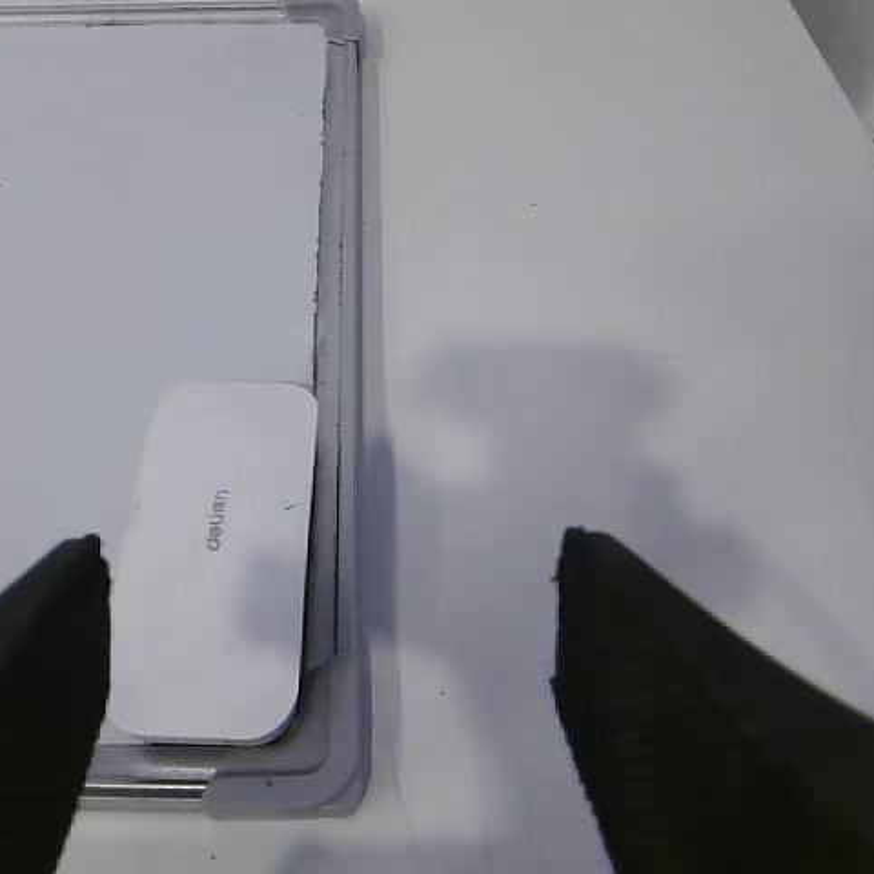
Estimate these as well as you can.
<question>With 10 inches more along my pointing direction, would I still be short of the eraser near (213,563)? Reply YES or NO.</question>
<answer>NO</answer>
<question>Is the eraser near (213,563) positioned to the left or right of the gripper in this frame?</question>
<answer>left</answer>
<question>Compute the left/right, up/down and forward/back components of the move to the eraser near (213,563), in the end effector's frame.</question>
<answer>1.4 inches left / 3.6 inches down / 5.5 inches forward</answer>
